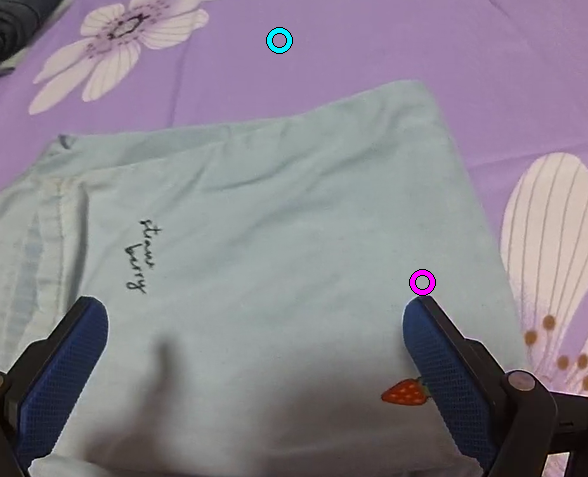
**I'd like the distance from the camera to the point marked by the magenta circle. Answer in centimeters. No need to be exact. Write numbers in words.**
Sixteen centimetres

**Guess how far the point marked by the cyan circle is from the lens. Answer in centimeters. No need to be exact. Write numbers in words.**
Twenty-seven centimetres

